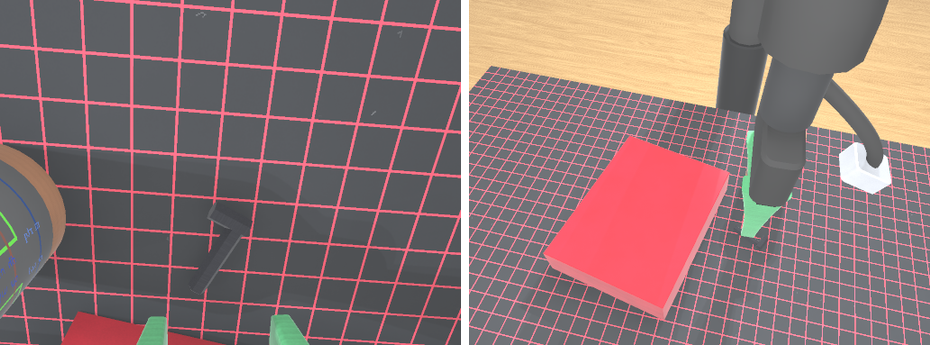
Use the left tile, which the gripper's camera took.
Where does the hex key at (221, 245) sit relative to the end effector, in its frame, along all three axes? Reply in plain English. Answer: My fingers reach the hex key at (221, 245) once I move 3mm right, 14mm up and 40mm forward.
